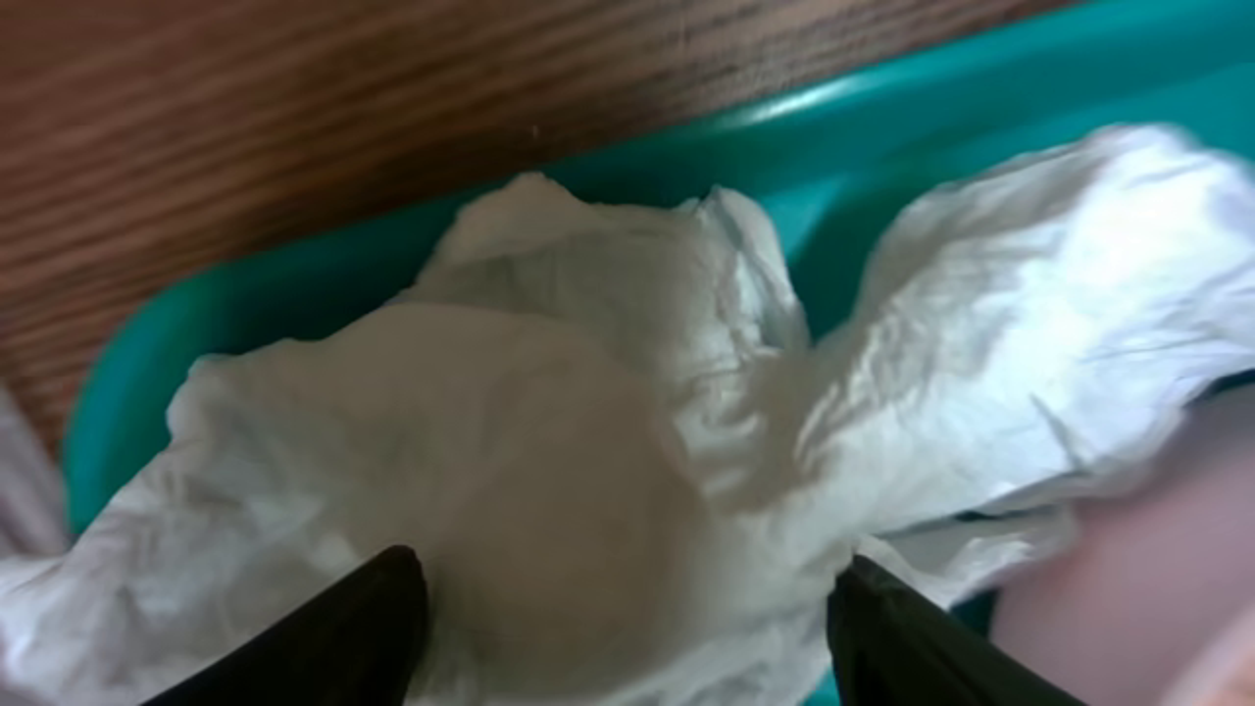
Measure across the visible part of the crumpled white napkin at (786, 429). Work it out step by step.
Physical size ≈ 16.2 cm
Opposite edges: (128, 483), (1195, 396)
Apparent size = √((1195 - 128)² + (483 - 396)²) = 1071 px
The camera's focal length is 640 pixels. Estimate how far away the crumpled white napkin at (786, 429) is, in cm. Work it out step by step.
Depth = focal length · physical size / apparent size = 640 · 16.2 / 1071 = 9.7 cm
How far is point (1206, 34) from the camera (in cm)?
9.2
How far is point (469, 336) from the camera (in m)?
0.095
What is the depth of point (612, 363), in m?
0.094
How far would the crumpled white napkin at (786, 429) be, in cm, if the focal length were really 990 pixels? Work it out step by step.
Depth = focal length · physical size / apparent size = 990 · 16.2 / 1071 = 15.0 cm
